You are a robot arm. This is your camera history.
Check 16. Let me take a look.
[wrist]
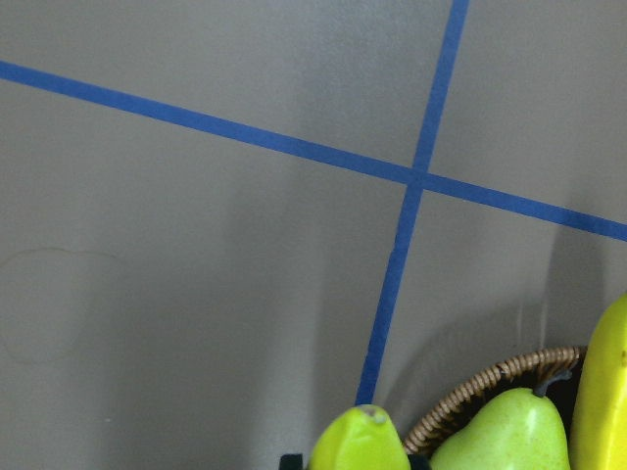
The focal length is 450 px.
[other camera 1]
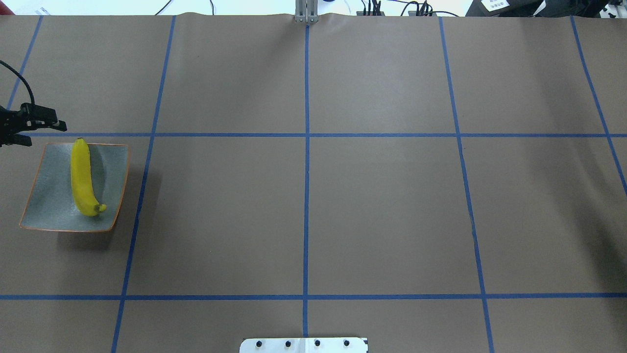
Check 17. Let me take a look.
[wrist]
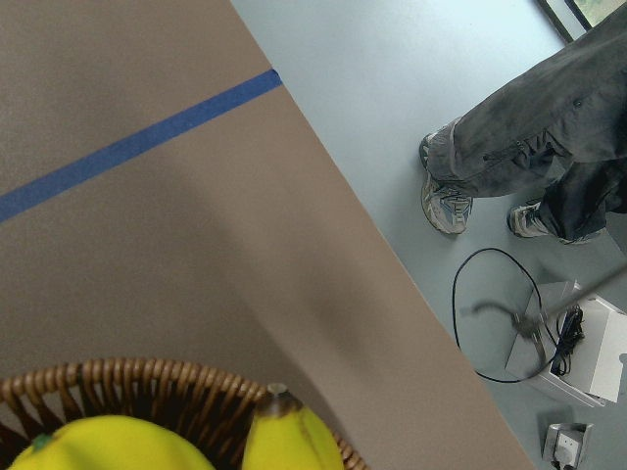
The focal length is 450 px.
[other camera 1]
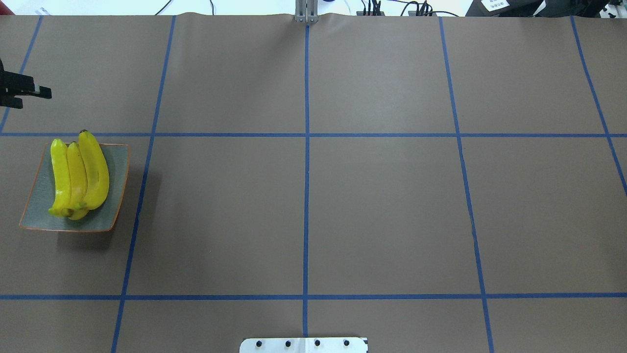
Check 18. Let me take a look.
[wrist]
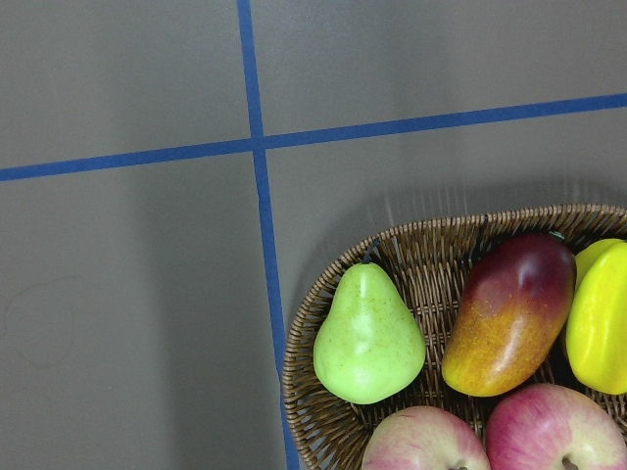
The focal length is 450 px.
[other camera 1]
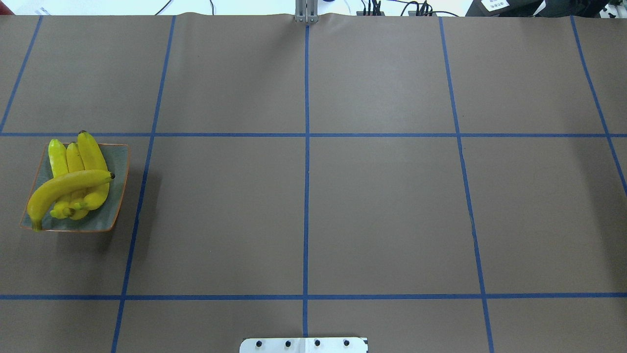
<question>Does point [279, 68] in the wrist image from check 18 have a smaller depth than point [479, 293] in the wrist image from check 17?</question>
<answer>yes</answer>
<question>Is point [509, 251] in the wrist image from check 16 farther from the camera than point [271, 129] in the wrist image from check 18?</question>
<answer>no</answer>
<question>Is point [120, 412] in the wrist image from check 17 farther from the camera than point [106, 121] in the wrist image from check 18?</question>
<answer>no</answer>
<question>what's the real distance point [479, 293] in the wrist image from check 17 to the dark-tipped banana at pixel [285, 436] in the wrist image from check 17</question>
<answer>1177 millimetres</answer>
